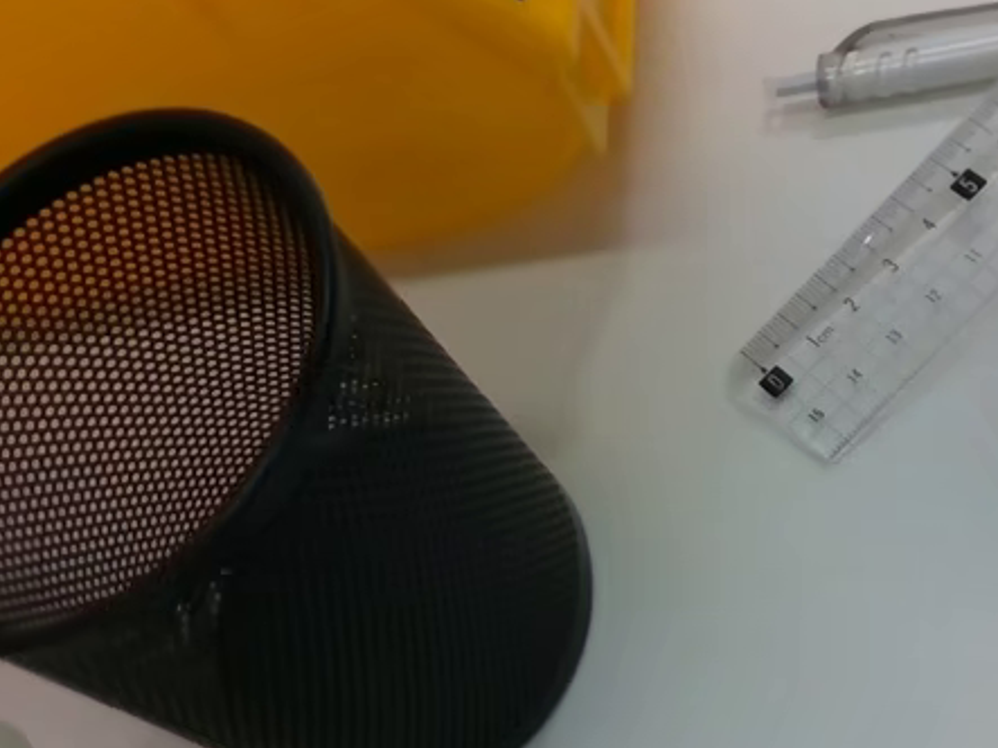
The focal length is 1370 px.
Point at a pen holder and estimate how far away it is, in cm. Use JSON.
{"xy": [273, 548], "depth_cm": 17.5}
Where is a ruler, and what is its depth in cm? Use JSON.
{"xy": [954, 255], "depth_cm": 25.6}
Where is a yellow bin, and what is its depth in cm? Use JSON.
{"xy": [273, 95], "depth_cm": 25.9}
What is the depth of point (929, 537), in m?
0.240
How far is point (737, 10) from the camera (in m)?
0.305
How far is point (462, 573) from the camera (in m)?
0.214
